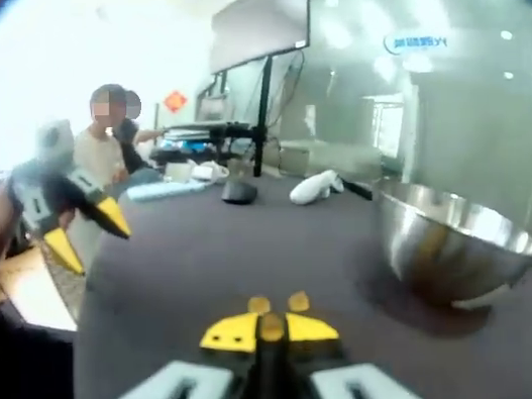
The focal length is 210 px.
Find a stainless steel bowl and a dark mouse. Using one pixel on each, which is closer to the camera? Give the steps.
Stainless steel bowl: pixel (450, 247), depth ≈ 9.9 cm
Dark mouse: pixel (237, 192), depth ≈ 38.5 cm
Compare the depths: 9.9 < 38.5
Closer: stainless steel bowl
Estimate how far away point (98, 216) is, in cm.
16.0
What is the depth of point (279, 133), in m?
1.154
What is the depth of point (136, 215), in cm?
29.2
